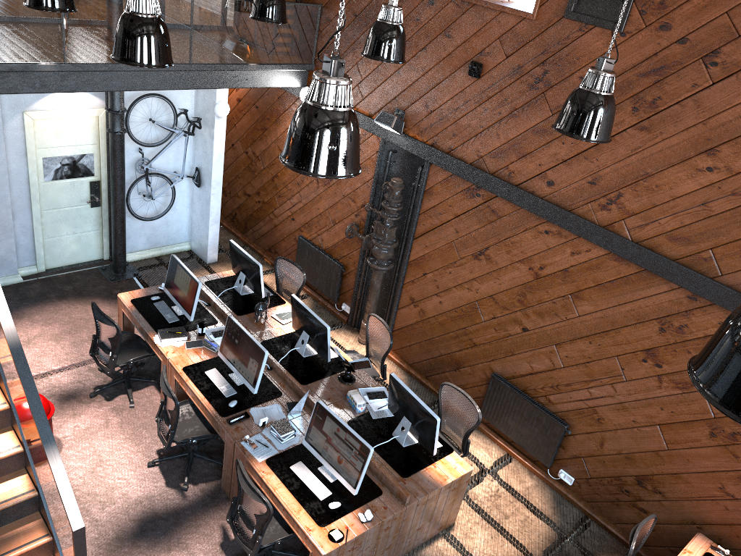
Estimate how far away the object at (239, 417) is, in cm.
599.6
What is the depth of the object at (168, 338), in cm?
687.5
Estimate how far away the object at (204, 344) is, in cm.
682.9
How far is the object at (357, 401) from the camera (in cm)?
645.6
